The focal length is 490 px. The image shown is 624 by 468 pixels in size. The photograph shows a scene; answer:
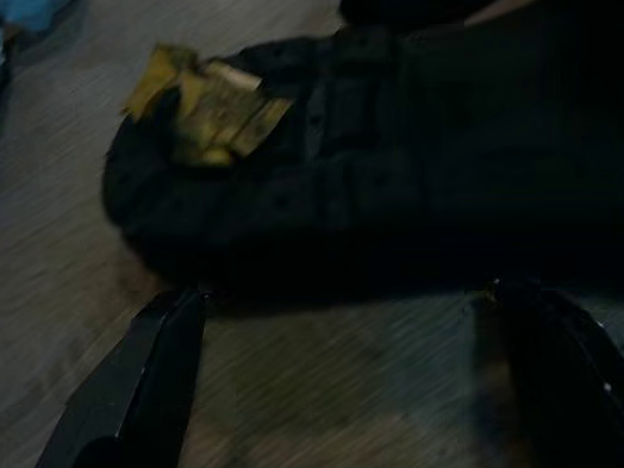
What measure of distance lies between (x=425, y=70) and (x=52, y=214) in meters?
0.157

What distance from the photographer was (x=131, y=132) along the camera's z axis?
13.8 cm

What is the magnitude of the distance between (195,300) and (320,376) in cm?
3.8

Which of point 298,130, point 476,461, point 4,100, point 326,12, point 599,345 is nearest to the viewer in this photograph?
point 599,345

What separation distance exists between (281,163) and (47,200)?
0.442 feet

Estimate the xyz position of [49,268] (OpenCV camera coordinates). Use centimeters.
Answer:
(-9.9, 1.3, 18.5)

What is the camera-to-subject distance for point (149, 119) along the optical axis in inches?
5.37

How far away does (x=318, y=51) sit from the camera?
139mm

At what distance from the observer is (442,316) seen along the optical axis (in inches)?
4.72

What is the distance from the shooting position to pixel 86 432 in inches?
2.60

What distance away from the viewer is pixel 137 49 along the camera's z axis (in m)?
0.241

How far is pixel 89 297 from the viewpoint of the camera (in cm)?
17.0

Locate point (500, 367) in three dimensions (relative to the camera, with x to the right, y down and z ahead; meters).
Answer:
(0.043, 0.030, 0.111)

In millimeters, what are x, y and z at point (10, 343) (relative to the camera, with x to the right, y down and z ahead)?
(-106, 39, 173)

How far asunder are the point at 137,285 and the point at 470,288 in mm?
108

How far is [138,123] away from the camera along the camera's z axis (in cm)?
13.7

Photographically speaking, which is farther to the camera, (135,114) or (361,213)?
(135,114)

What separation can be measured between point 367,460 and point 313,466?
0.012 meters

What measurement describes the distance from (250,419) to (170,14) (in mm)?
205

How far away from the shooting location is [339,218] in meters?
0.108

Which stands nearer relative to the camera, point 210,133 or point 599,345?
point 599,345

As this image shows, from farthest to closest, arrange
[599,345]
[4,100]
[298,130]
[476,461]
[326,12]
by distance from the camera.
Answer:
[4,100] → [326,12] → [298,130] → [476,461] → [599,345]

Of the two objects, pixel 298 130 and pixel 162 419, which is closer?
pixel 162 419
